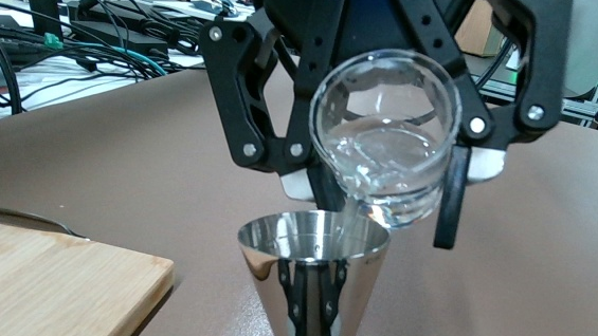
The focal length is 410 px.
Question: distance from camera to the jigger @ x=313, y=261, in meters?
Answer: Approx. 0.112 m.

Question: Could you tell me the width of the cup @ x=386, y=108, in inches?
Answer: Approx. 2.1 in.

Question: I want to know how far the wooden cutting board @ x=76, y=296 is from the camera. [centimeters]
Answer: Approx. 22.4 cm.

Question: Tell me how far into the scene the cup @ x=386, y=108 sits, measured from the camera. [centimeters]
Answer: Approx. 16.3 cm.

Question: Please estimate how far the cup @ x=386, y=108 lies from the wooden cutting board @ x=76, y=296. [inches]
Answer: Approx. 7.7 in.

